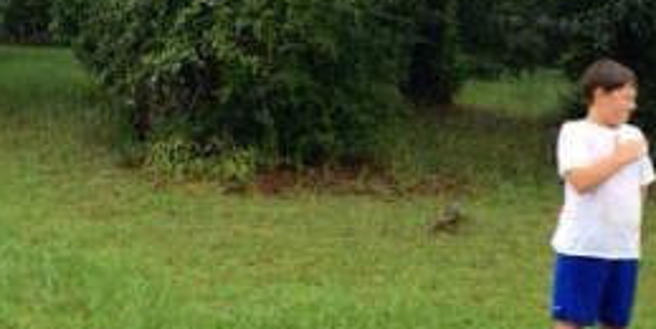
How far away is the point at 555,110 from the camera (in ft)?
85.9

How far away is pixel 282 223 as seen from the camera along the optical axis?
40.1 feet

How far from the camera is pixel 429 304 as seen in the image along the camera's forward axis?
30.2 ft

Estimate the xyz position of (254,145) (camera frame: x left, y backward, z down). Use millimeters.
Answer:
(699, -14886, -181)

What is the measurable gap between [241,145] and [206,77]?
0.74 metres

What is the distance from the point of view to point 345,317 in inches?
341

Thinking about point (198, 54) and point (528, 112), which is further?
point (528, 112)

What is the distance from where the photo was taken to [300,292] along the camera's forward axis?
944 centimetres

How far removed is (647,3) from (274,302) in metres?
9.91

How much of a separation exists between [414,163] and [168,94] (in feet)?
8.63

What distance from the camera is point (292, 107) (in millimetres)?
14934

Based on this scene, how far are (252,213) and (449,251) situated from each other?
214cm

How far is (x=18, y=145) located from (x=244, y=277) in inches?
295

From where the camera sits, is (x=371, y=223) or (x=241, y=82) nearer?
(x=371, y=223)

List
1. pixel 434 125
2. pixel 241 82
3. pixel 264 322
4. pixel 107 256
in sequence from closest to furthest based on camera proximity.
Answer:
pixel 264 322
pixel 107 256
pixel 241 82
pixel 434 125

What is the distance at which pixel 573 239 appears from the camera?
256 inches

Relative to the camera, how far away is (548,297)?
970 centimetres

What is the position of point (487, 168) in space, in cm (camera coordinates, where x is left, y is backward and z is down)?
(-171, -1654, 4)

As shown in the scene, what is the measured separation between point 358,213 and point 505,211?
135cm

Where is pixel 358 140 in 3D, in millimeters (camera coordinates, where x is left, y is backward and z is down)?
(-301, -15294, -237)

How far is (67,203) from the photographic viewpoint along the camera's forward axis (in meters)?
12.8

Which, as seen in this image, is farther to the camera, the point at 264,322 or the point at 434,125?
the point at 434,125

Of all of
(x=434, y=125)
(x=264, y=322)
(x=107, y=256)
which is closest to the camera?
(x=264, y=322)
